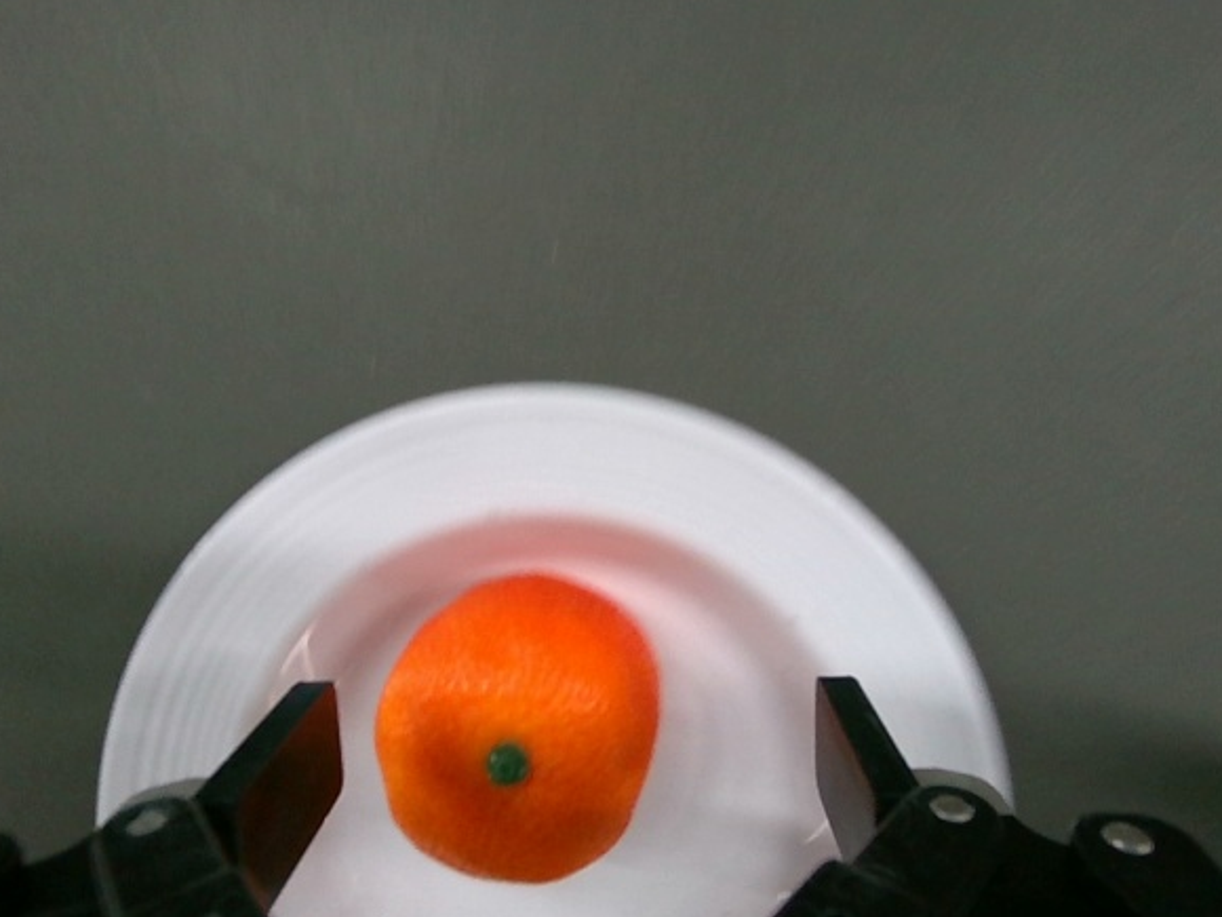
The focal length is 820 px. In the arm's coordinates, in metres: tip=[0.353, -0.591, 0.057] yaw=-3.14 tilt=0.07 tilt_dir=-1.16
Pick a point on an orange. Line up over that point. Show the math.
Orange: at (515, 732)
Spot straight below the gripper: (583, 724)
Gap right in the picture ≈ -0.013 m
Gap up in the picture ≈ 0.000 m
Picture right, in the arm's axes = (cos(yaw), sin(yaw)) = (cos(-3.14), sin(-3.14)) = (-1.000, -0.002)
Picture up, in the arm's axes = (-sin(yaw), cos(yaw)) = (0.002, -1.000)
Move = gap right × picture right + gap up × picture up = -0.013 × (-1.000, -0.002) + 0.000 × (0.002, -1.000) = (0.013, 0.000) m
New position = tip + move = (0.353, -0.591) + (0.013, 0.000) = (0.366, -0.591) m
Length of the move = √(0.013² + 0.000²) = 0.013 m
Already lined up (within 0.02 m)? 0.013 < 0.02, so yes
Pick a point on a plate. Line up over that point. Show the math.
Plate: at (763, 582)
Spot straight below the gripper: (583, 724)
Gap right in the picture ≈ 0.041 m
Gap up in the picture ≈ 0.023 m
Picture right, in the arm's axes = (cos(yaw), sin(yaw)) = (cos(-3.14), sin(-3.14)) = (-1.000, -0.002)
Picture up, in the arm's axes = (-sin(yaw), cos(yaw)) = (0.002, -1.000)
Move = gap right × picture right + gap up × picture up = 0.041 × (-1.000, -0.002) + 0.023 × (0.002, -1.000) = (-0.041, -0.023) m
New position = tip + move = (0.353, -0.591) + (-0.041, -0.023) = (0.312, -0.614) m
Length of the move = √((-0.041)² + (-0.023)²) = 0.047 m
Already lined up (within 0.02 m)? 0.047 ≥ 0.02, so no
